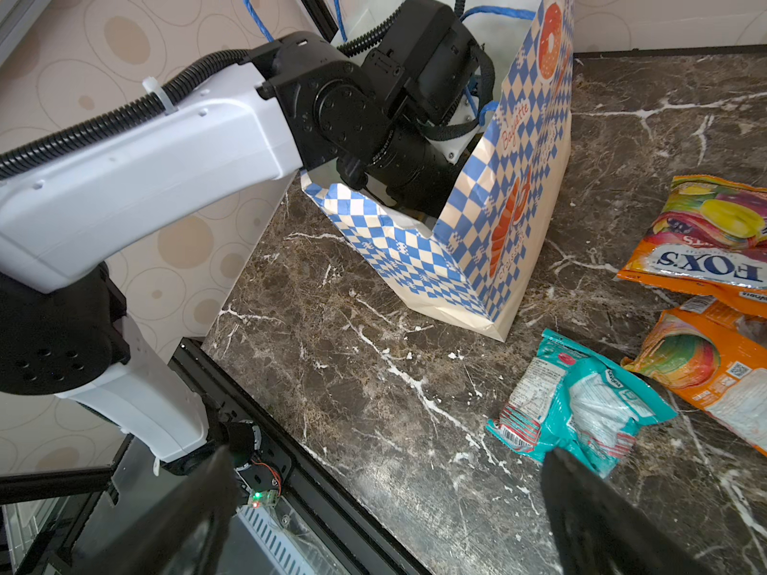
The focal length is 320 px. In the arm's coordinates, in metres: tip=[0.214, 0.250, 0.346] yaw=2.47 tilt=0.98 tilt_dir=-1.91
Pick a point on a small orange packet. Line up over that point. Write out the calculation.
Small orange packet: pixel (725, 240)
Where the gripper would land: (518, 454)
Gap right in the image ≈ 0.228 m
Gap up in the image ≈ 0.185 m
Image right, in the arm's axes = (cos(yaw), sin(yaw)) = (cos(2.47), sin(2.47)) = (-0.783, 0.622)
Image up, in the arm's axes = (-sin(yaw), cos(yaw)) = (-0.622, -0.783)
Move = gap right × image right + gap up × image up = 0.228 × (-0.783, 0.622) + 0.185 × (-0.622, -0.783) = (-0.294, -0.003) m
Target = tip + move = (0.214, 0.250) + (-0.294, -0.003) = (-0.080, 0.247) m
Distance to move = √((-0.294)² + (-0.003)²) = 0.294 m
Lined up before moving (within 0.02 m)? 0.294 ≥ 0.02, so no
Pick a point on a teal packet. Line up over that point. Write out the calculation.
Teal packet: pixel (581, 406)
Where the gripper would land: (518, 454)
Gap right in the image ≈ 0.070 m
Gap up in the image ≈ 0.043 m
Image right, in the arm's axes = (cos(yaw), sin(yaw)) = (cos(2.47), sin(2.47)) = (-0.783, 0.622)
Image up, in the arm's axes = (-sin(yaw), cos(yaw)) = (-0.622, -0.783)
Move = gap right × image right + gap up × image up = 0.070 × (-0.783, 0.622) + 0.043 × (-0.622, -0.783) = (-0.082, 0.010) m
Target = tip + move = (0.214, 0.250) + (-0.082, 0.010) = (0.132, 0.260) m
Distance to move = √((-0.082)² + 0.010²) = 0.083 m
Lined up before moving (within 0.02 m)? 0.083 ≥ 0.02, so no
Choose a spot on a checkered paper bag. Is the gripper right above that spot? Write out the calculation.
Checkered paper bag: pixel (456, 274)
Where the gripper would land: (518, 454)
Gap right in the image ≈ -0.003 m
Gap up in the image ≈ 0.114 m
Image right, in the arm's axes = (cos(yaw), sin(yaw)) = (cos(2.47), sin(2.47)) = (-0.783, 0.622)
Image up, in the arm's axes = (-sin(yaw), cos(yaw)) = (-0.622, -0.783)
Move = gap right × image right + gap up × image up = -0.003 × (-0.783, 0.622) + 0.114 × (-0.622, -0.783) = (-0.069, -0.091) m
Target = tip + move = (0.214, 0.250) + (-0.069, -0.091) = (0.145, 0.159) m
Distance to move = √((-0.069)² + (-0.091)²) = 0.114 m
Lined up (within 0.02 m)? 0.114 ≥ 0.02, so no
